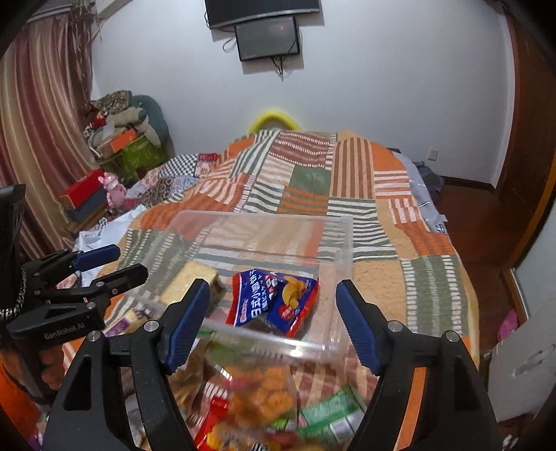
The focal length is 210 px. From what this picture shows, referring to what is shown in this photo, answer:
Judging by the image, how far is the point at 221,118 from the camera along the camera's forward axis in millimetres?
1441

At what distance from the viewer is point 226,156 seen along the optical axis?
0.760 metres

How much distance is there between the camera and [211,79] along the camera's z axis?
123.1 cm

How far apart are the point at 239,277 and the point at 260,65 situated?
1.460m

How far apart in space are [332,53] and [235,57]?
0.654m

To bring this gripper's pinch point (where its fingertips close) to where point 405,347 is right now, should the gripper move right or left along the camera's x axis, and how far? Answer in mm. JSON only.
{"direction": "right", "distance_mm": 46}

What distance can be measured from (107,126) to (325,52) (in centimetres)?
164.5

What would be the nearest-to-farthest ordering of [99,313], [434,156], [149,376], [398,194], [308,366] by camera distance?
[149,376] < [99,313] < [308,366] < [398,194] < [434,156]

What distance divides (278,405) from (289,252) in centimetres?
22.0

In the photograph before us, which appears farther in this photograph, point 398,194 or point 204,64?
point 204,64

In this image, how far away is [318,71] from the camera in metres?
1.108

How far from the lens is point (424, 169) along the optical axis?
1207 millimetres

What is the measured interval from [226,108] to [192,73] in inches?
16.16

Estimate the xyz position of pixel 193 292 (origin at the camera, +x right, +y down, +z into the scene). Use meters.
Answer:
(-0.036, 0.029, 0.093)

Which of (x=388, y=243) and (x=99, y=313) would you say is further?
(x=388, y=243)

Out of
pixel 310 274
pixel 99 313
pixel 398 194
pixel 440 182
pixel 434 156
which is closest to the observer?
pixel 99 313

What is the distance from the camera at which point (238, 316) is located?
0.692 ft

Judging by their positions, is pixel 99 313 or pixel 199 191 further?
pixel 199 191

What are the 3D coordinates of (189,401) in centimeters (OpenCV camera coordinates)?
(-8.0, 16.6, 14.6)

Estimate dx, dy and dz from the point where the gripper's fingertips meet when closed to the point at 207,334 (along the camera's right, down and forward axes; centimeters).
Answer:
(-6.4, 6.7, 5.9)

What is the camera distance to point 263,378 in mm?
156

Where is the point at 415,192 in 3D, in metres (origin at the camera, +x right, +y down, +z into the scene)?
(0.396, -0.106, 0.488)

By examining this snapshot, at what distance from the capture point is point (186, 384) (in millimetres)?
156

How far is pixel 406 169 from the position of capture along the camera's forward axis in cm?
50.9

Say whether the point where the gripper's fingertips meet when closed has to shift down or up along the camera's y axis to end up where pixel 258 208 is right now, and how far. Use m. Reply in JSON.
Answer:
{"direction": "up", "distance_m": 0.089}

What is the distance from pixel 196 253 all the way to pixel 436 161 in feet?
6.163

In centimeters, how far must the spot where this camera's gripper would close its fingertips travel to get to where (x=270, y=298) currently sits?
8.6
